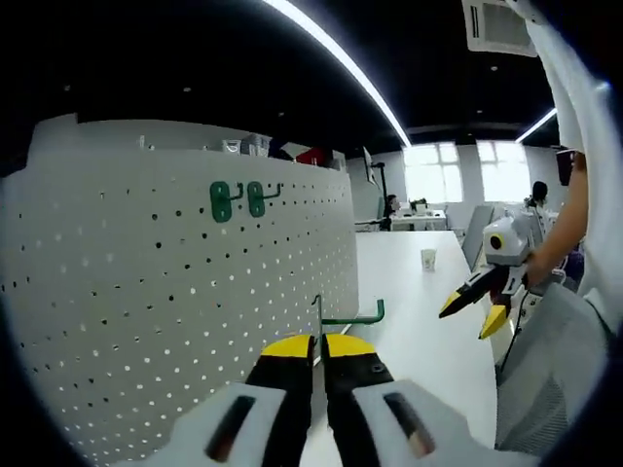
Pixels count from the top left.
**Question:** The spot at pixel [421, 189] to the spot at pixel [436, 152], how far? Measure in feet.
**Answer:** 4.1 feet

**Question:** Estimate the camera's range to the spot at pixel [366, 152]. Measure in feet.
**Answer:** 6.6 feet

**Question:** Camera-to-spot at pixel [186, 167] range? Measure in feet.
**Answer:** 0.6 feet

